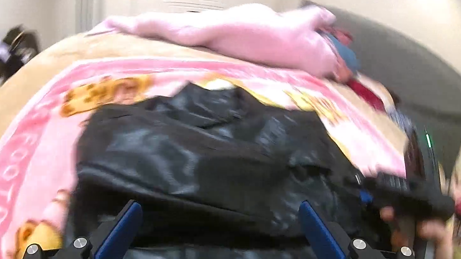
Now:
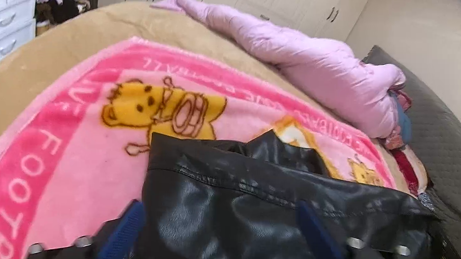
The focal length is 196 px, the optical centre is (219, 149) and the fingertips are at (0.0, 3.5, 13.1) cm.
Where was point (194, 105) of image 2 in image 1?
[127, 85]
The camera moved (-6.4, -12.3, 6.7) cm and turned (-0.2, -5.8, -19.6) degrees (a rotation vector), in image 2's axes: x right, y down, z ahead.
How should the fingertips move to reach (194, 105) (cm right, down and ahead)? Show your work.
In image 1: (127, 85)
Lens distortion: too large to triangulate
Depth ≈ 34.4 cm
Right of the camera ≈ -4.5 cm
Down from the camera ≈ -8.0 cm
From the fingertips = (right, down, depth) - fingertips = (-4.5, -8.0, 34.4) - (0.0, 3.5, 13.1) = (-4.5, -11.5, 21.3) cm
Between the fingers? no
